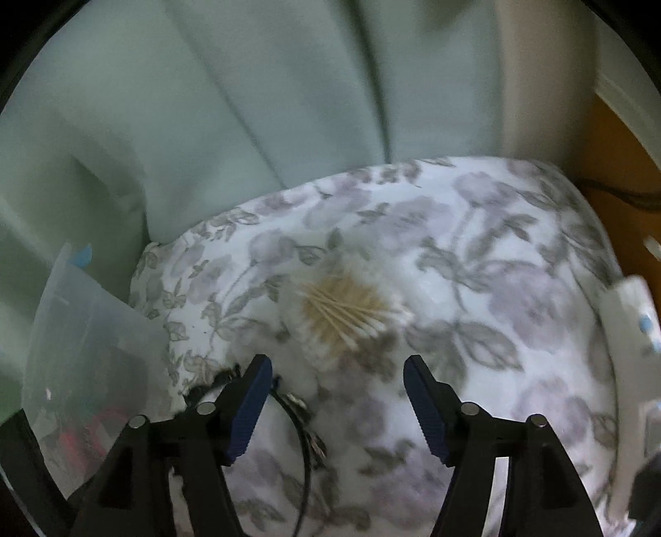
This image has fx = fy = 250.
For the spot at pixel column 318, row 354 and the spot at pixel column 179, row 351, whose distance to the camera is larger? spot at pixel column 179, row 351
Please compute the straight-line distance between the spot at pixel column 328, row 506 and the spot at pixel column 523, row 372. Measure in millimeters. 149
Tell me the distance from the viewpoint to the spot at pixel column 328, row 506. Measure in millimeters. 119
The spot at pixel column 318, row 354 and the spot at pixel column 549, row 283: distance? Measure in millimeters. 177
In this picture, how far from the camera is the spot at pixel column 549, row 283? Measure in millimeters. 132
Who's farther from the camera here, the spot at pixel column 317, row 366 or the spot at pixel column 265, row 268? spot at pixel column 265, row 268
